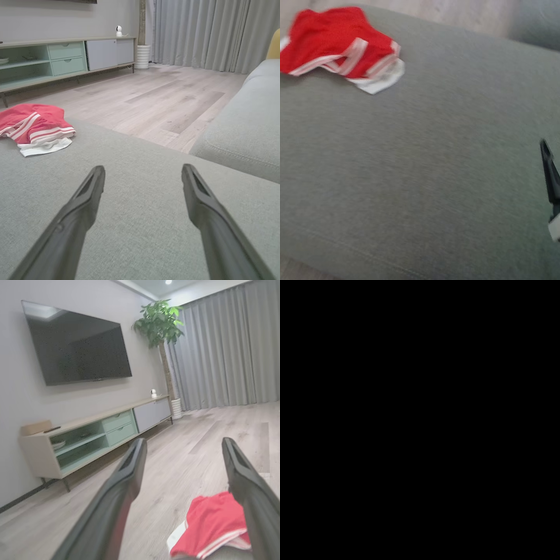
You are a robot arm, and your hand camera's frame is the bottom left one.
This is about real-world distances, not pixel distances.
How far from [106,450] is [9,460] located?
76.4 cm

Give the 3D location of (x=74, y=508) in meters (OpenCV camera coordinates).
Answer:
(-0.441, 0.615, 1.396)

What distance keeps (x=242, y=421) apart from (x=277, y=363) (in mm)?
1552

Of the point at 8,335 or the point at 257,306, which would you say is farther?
the point at 257,306

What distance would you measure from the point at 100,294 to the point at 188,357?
6.448ft

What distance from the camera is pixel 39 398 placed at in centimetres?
196.3

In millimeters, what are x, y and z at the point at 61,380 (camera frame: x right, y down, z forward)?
(-728, -378, 2020)

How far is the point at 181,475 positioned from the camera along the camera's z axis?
1.432 m

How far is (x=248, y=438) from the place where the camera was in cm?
174.4

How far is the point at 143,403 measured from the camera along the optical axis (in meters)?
2.520

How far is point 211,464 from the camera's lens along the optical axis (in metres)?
1.436

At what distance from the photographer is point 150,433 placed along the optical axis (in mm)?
2975

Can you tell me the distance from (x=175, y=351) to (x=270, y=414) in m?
2.391

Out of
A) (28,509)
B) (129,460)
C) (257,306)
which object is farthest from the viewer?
(257,306)

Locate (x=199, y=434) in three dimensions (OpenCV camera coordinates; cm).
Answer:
(74.5, 17.6, 228.1)

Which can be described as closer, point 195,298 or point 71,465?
point 71,465

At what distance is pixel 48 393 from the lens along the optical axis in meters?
2.028

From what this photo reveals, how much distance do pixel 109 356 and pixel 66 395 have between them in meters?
0.747

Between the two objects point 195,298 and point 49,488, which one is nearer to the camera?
point 49,488

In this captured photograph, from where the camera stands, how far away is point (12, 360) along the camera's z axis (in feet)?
5.958

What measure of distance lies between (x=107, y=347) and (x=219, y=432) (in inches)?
68.22

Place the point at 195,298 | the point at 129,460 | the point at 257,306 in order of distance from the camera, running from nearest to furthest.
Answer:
the point at 129,460 < the point at 257,306 < the point at 195,298

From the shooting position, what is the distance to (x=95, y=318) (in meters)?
2.396
